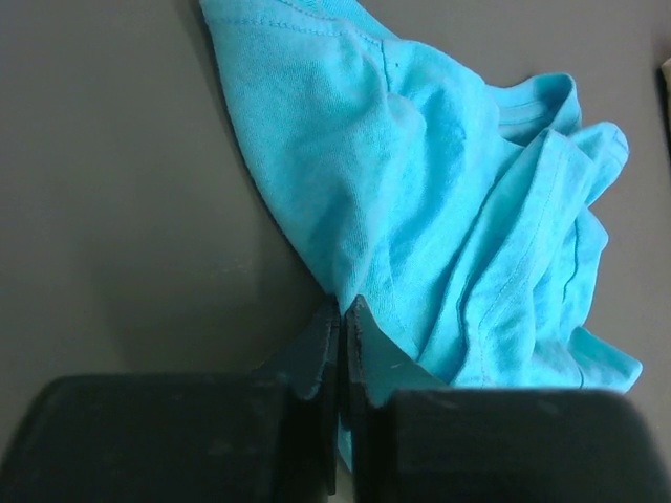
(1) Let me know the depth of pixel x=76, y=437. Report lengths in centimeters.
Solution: 3.2 cm
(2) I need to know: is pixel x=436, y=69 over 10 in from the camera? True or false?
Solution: False
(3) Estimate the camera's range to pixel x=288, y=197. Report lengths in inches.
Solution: 5.3 in
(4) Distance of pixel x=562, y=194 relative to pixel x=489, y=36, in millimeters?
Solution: 91 mm
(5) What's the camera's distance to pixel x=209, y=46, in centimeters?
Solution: 12.4 cm
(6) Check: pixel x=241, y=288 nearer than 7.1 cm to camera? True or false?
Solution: False
